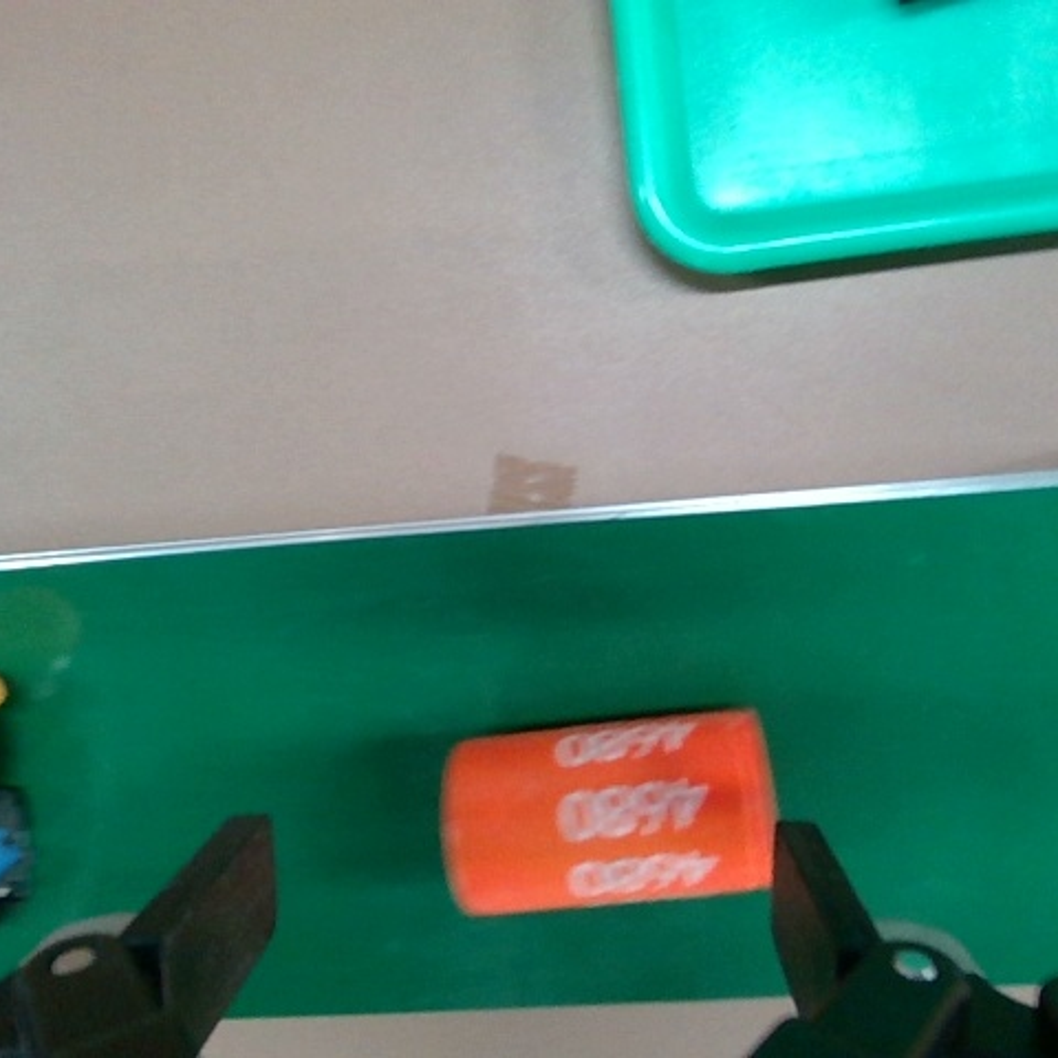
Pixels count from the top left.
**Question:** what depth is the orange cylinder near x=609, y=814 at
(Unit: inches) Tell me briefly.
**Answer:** Looking through the camera, the orange cylinder near x=609, y=814 is about 8.0 in away.

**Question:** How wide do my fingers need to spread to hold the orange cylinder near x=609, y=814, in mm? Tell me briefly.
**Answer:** The estimated width of the orange cylinder near x=609, y=814 is 43 mm.

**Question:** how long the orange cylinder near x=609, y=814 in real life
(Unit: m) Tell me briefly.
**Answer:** The length of the orange cylinder near x=609, y=814 is about 0.080 m.

